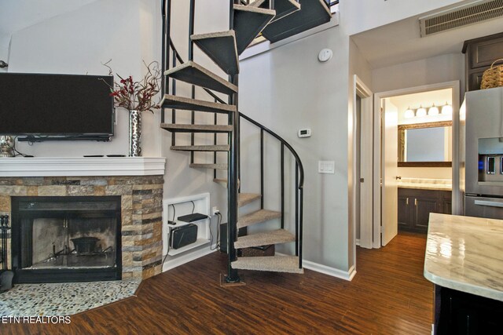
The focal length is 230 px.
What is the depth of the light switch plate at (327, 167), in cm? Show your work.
Opposite edges: (318, 167), (335, 167)
Actual size ~ 18.2 cm
Size in pixels = 335 - 318 = 17 px
Depth = focal length * actual size / size in pixels = 230 * 18.2 / 17 = 246.2 cm
